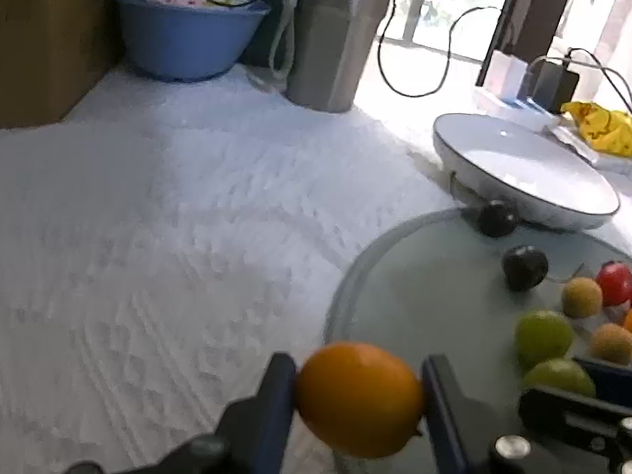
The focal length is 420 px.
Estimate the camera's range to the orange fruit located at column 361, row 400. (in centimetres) about 10.2 centimetres
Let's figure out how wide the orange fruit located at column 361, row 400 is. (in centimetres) about 3.5 centimetres
